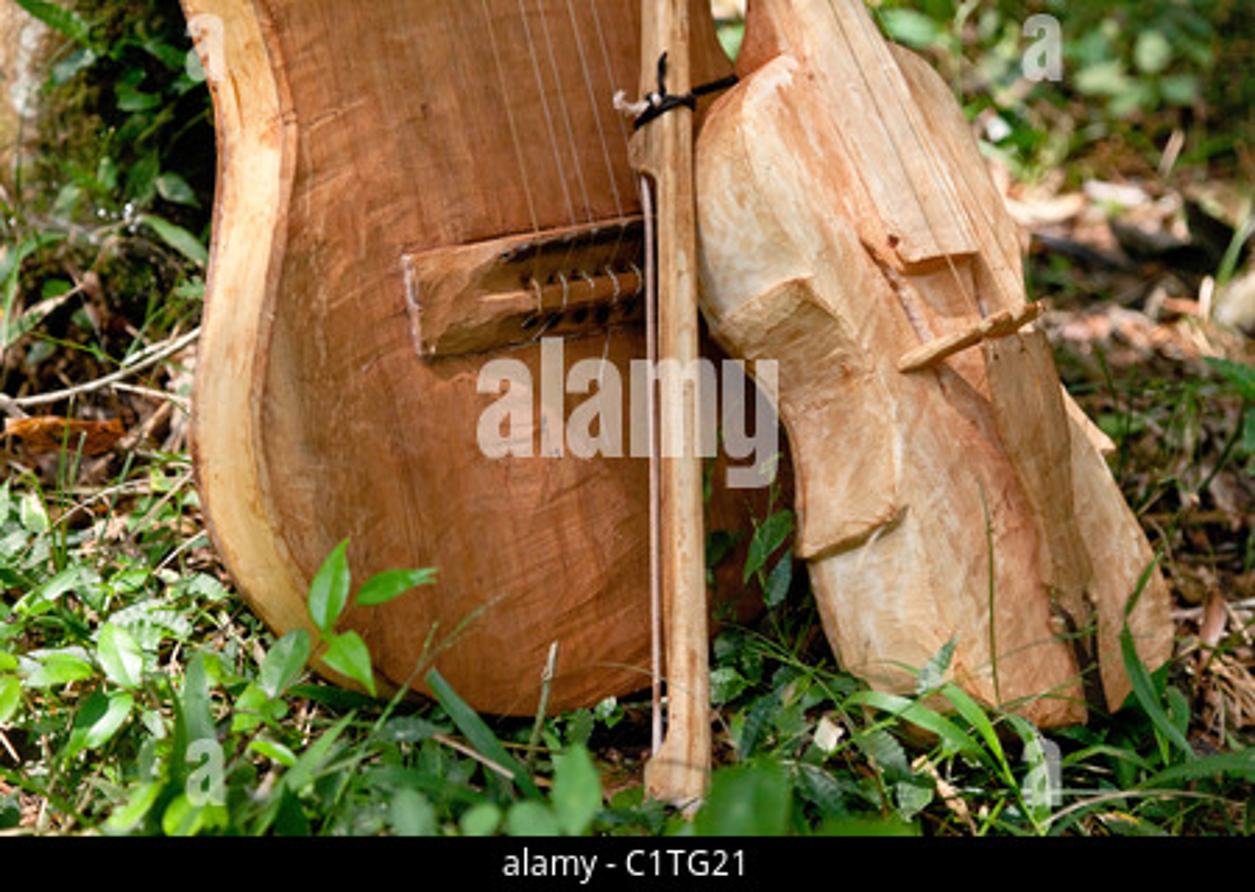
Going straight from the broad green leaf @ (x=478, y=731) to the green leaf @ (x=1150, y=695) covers 33.1 cm.
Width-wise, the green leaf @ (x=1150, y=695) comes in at 1.0 cm.
